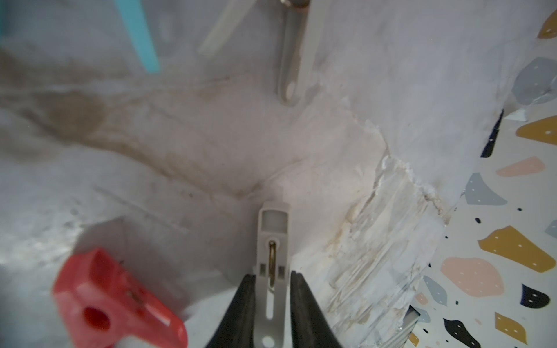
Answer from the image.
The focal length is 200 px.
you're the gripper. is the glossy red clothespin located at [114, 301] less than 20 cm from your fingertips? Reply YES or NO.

YES

